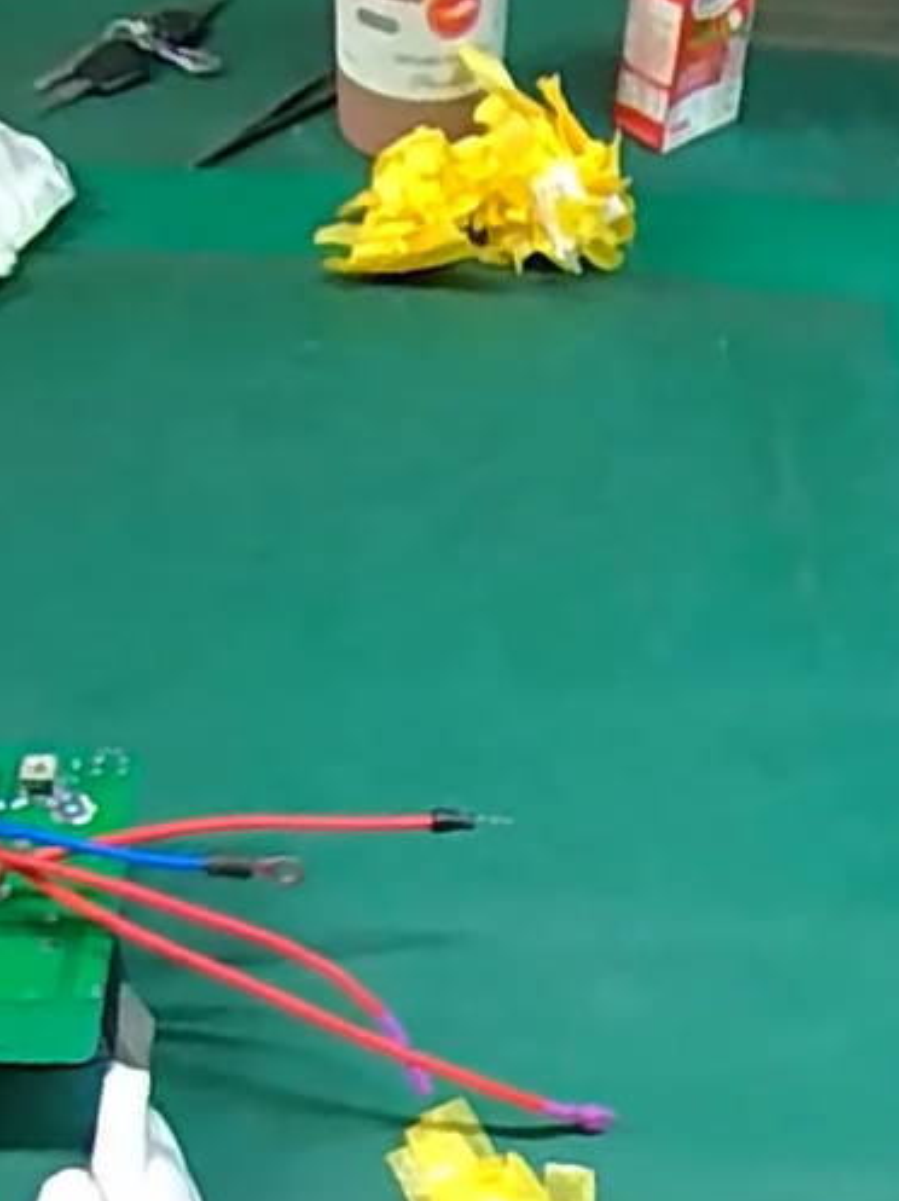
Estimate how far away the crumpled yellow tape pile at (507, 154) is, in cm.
73.1
